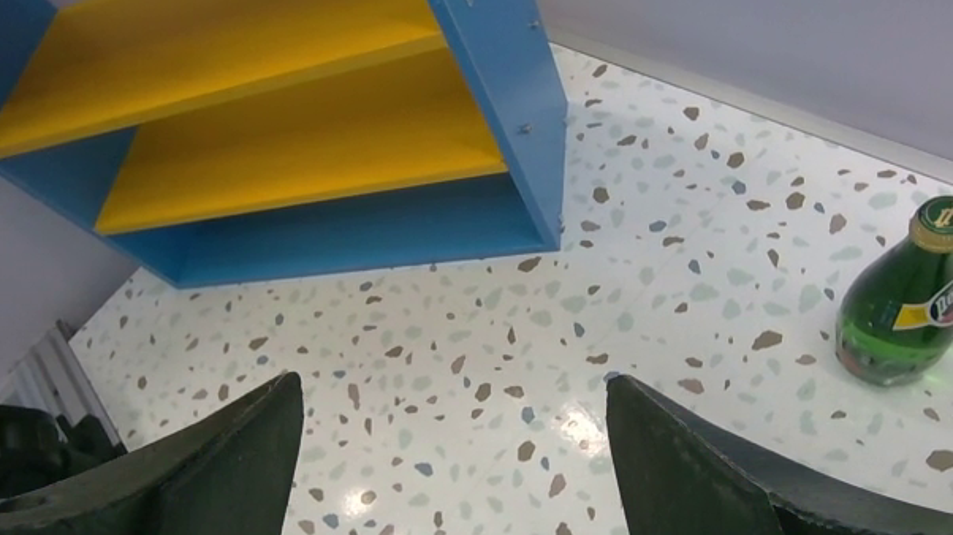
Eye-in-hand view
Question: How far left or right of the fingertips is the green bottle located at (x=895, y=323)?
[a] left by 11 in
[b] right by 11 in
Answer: b

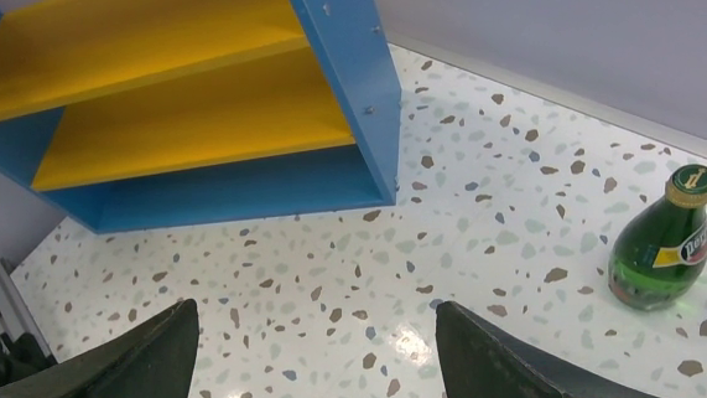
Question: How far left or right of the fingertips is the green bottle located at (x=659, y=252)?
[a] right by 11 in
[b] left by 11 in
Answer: a

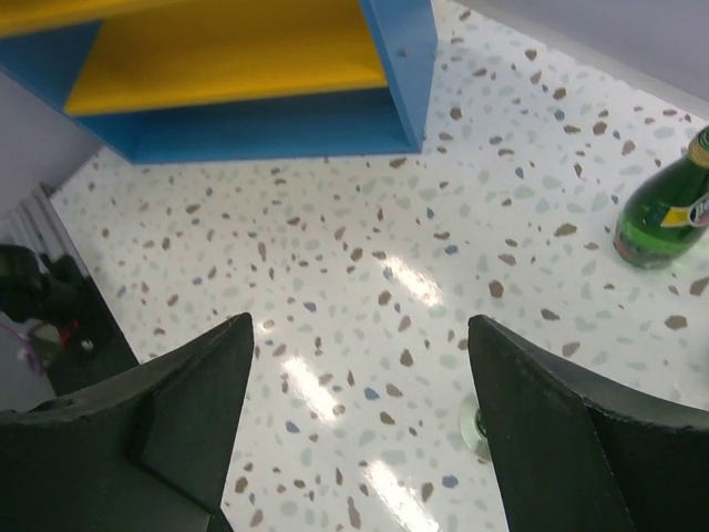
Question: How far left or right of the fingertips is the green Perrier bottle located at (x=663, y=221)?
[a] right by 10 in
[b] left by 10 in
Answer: a

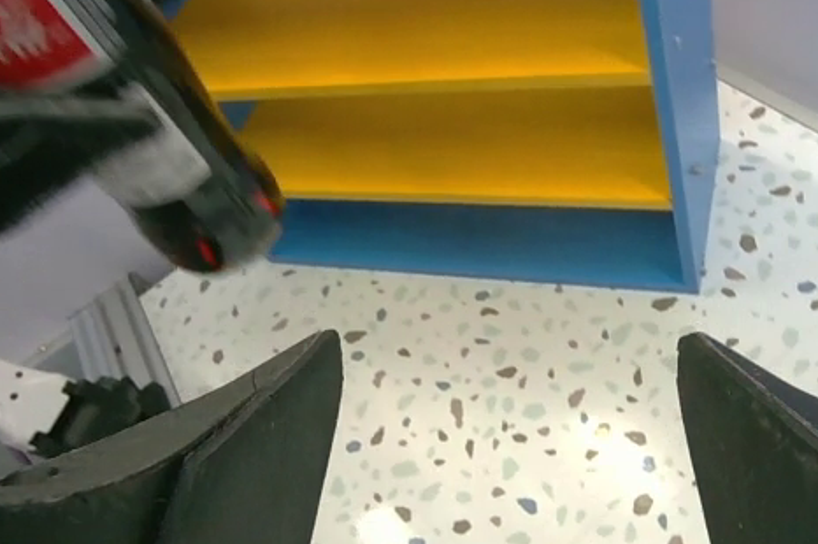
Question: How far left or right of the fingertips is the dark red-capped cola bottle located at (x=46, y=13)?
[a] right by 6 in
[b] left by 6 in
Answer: b

